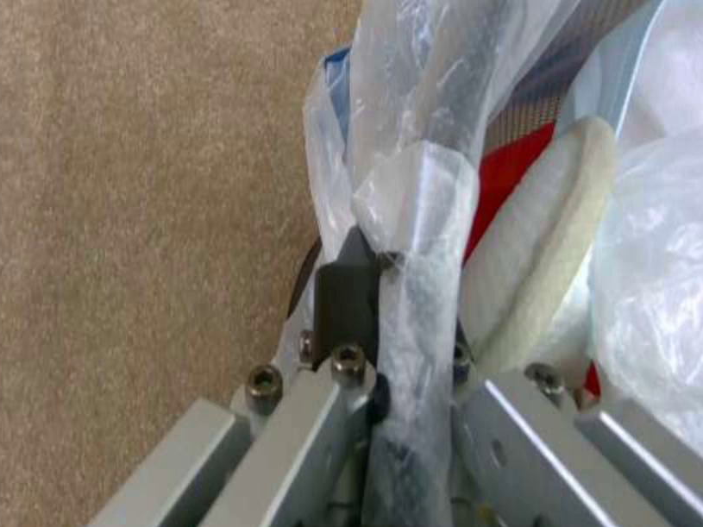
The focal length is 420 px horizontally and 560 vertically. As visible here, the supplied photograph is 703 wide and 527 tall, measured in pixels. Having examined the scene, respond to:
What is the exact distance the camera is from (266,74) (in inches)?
16.59

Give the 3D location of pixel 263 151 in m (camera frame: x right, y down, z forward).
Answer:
(-0.086, -0.082, 0.407)

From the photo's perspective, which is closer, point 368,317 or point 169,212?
point 368,317

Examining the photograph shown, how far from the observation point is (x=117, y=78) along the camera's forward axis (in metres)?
0.376

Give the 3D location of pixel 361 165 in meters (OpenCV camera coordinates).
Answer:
(0.003, -0.023, 0.131)

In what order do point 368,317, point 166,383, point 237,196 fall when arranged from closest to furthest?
point 368,317 < point 166,383 < point 237,196

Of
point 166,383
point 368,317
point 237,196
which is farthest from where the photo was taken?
point 237,196

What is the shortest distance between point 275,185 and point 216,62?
4.30 inches

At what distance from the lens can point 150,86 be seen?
1.260ft

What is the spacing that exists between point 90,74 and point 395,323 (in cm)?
39.0

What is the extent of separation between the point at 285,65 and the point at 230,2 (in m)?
0.073

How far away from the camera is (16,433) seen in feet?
1.014

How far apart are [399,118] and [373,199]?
0.019m

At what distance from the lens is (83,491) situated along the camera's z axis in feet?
1.039

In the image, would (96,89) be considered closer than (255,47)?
Yes

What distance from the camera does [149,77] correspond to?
385mm

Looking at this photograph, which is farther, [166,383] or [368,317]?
[166,383]

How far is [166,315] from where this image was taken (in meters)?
0.357

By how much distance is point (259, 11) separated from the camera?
0.430 m

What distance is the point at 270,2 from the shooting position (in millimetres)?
435

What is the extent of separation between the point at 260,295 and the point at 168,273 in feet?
0.266

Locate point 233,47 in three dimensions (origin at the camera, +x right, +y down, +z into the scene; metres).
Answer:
(-0.119, -0.162, 0.415)

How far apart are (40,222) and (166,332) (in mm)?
124
